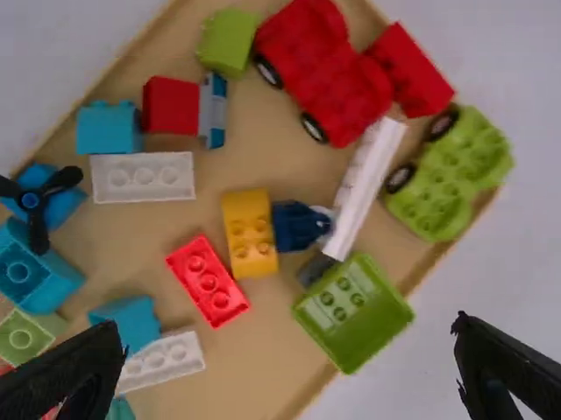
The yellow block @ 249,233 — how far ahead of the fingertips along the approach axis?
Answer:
~5.4 inches
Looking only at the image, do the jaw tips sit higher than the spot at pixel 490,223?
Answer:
No
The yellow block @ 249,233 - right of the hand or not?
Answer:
No
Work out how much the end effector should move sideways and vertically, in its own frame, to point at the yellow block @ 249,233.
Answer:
Left: 1.1 inches, down: 1.7 inches
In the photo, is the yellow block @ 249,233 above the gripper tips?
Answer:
Yes
